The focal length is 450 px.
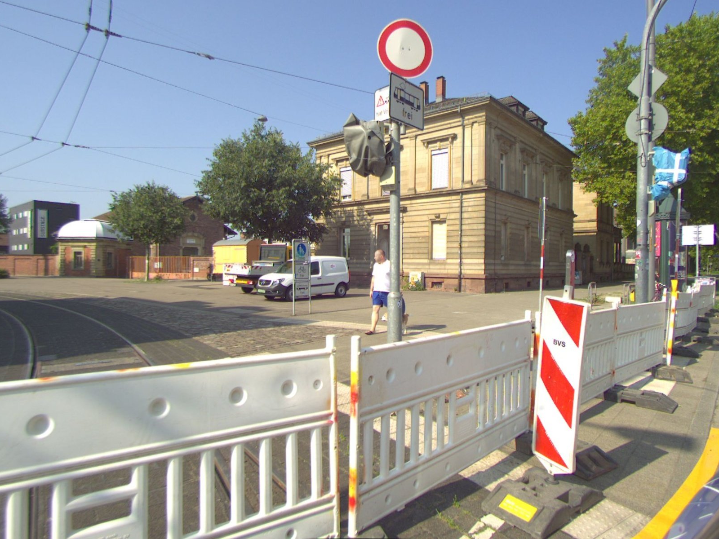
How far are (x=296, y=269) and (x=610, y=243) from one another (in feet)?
132

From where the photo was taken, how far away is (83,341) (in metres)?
8.07

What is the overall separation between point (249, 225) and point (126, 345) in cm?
1724

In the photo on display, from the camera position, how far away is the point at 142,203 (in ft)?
100.0

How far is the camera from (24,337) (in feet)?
27.5

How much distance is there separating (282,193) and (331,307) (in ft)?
31.6

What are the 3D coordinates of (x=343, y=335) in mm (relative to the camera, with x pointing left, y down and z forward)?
(315, 1237, 8725)

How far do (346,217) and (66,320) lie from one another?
20386 millimetres

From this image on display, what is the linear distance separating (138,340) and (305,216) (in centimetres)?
1674

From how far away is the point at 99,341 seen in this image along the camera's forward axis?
26.2ft

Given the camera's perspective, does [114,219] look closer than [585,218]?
Yes

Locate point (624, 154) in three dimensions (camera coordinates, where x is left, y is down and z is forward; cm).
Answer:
(-1649, -690, 2765)

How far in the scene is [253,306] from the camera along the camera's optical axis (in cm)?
1562

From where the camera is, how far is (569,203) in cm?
3397

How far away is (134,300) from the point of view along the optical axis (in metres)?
17.0

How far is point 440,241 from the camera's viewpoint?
82.9 ft

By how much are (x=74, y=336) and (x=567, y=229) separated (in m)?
32.7

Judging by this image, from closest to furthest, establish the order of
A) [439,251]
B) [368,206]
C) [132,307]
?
[132,307] → [439,251] → [368,206]

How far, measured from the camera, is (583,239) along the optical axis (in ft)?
136

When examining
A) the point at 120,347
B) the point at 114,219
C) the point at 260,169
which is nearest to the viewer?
the point at 120,347

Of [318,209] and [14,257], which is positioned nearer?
[318,209]

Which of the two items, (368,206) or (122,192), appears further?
(122,192)

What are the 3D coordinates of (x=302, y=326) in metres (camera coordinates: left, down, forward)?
(1.28, 1.23, 10.04)
